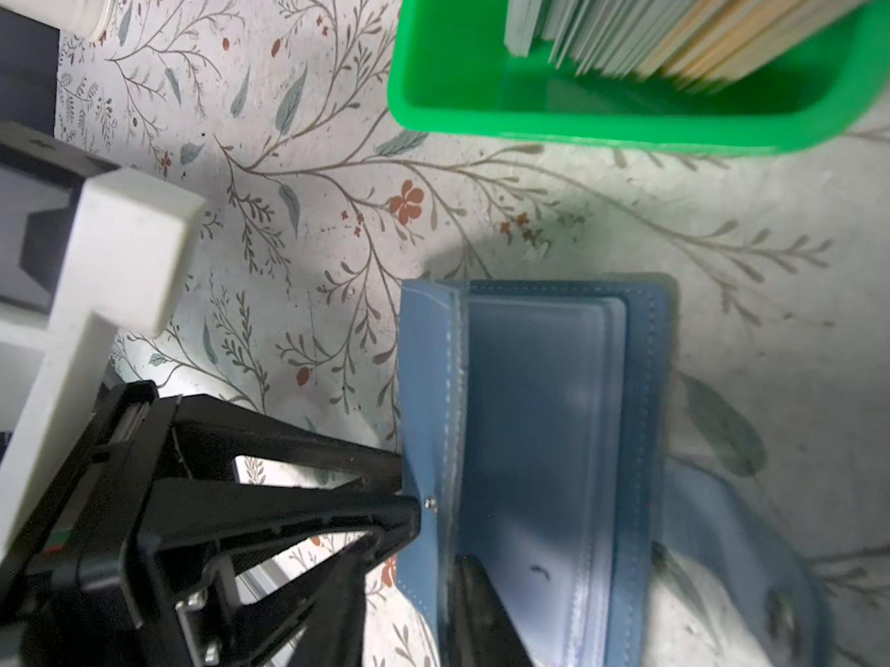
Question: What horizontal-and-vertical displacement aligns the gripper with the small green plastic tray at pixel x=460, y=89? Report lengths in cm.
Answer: right: 1.6 cm / up: 8.7 cm

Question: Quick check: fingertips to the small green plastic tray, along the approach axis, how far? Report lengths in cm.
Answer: about 7.9 cm

